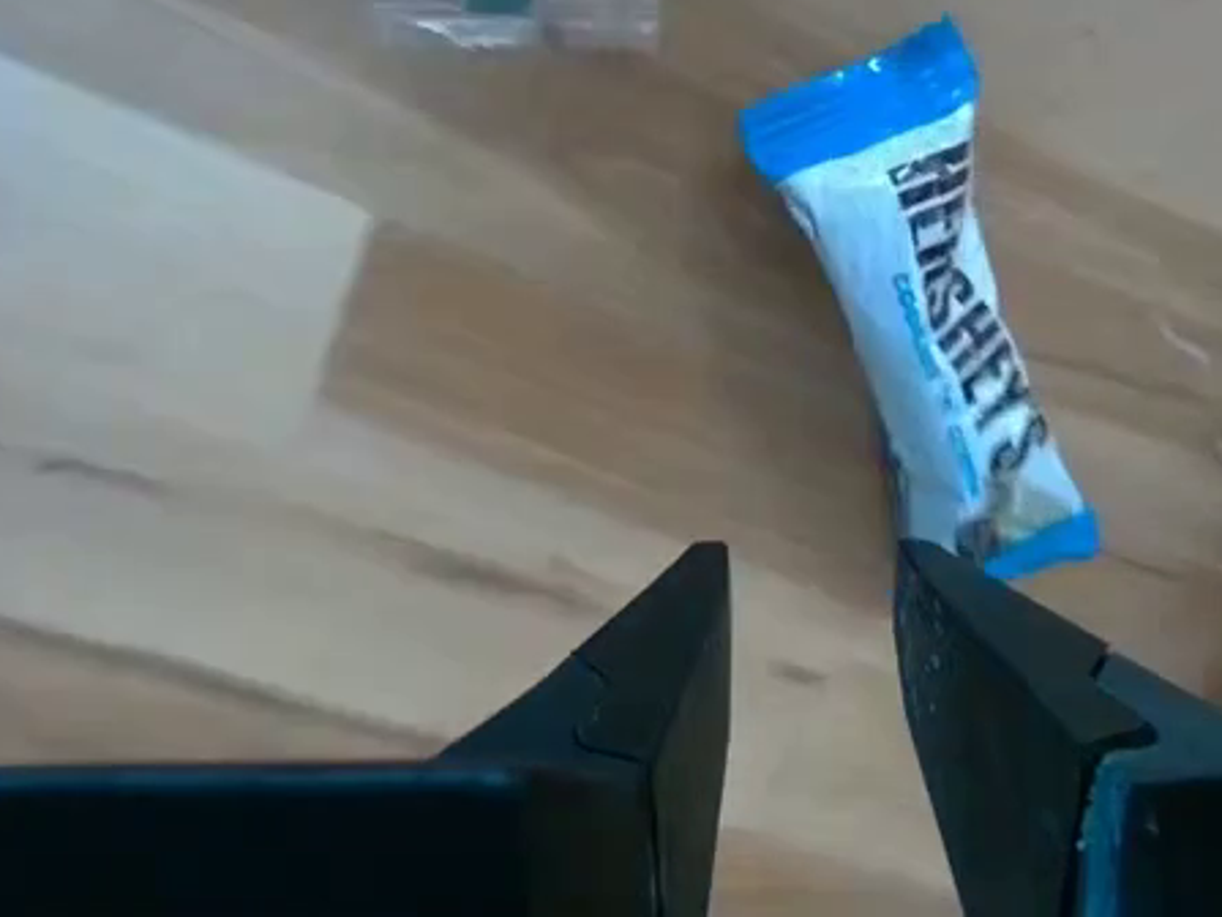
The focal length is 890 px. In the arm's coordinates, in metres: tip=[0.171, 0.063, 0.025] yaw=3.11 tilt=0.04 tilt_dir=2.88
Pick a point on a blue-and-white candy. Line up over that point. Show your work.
Blue-and-white candy: pixel (956, 345)
Spot straight below the gripper: (794, 442)
Error right in the picture ~ 0.023 m
Error up in the picture ~ 0.020 m
Picture right, in the arm's axes = (cos(yaw), sin(yaw)) = (cos(3.11), sin(3.11)) = (-1.000, 0.032)
Picture up, in the arm's axes = (-sin(yaw), cos(yaw)) = (-0.032, -1.000)
Move = error right * picture right + error up * picture up = 0.023 * (-1.000, 0.032) + 0.020 * (-0.032, -1.000) = (-0.024, -0.019) m
Goal = tip + move = (0.171, 0.063) + (-0.024, -0.019) = (0.147, 0.044) m
Length of the move = sqrt((-0.024)**2 + (-0.019)**2) = 0.031 m
Already lined up (within 0.02 m)? 0.031 >= 0.02, so no
